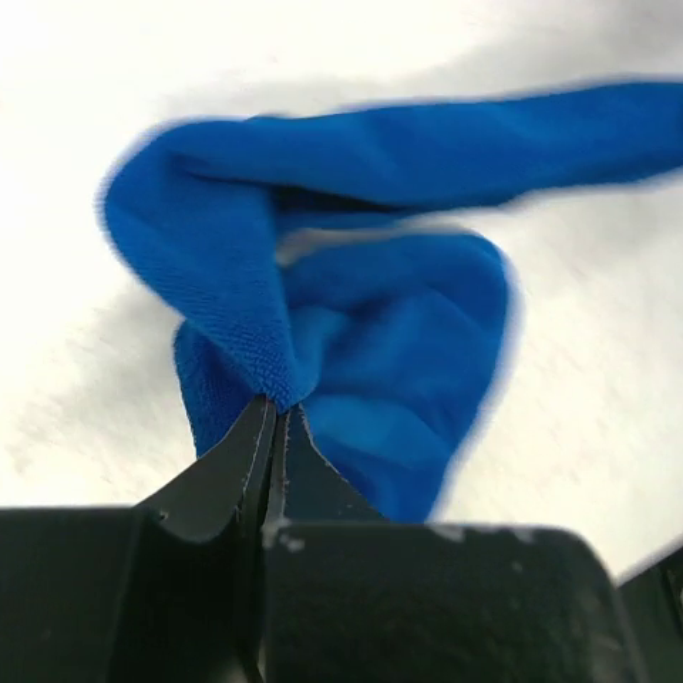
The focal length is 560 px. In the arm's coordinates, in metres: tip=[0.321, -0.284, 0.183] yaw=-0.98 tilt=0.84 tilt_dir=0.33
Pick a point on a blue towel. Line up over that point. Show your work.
Blue towel: at (376, 333)
Spot straight below the gripper: (207, 355)
Offset right in the image ≈ 0.085 m
Offset up in the image ≈ 0.013 m
Image right, in the arm's axes = (cos(yaw), sin(yaw)) = (cos(-0.98), sin(-0.98)) = (0.557, -0.830)
Image up, in the arm's axes = (-sin(yaw), cos(yaw)) = (0.830, 0.557)
Move = offset right · image right + offset up · image up = 0.085 · (0.557, -0.830) + 0.013 · (0.830, 0.557) = (0.058, -0.063) m
New position = tip + move = (0.321, -0.284) + (0.058, -0.063) = (0.379, -0.347) m
Distance to move = √(0.058² + (-0.063)²) = 0.086 m
Already lined up (within 0.02 m)? 0.086 ≥ 0.02, so no
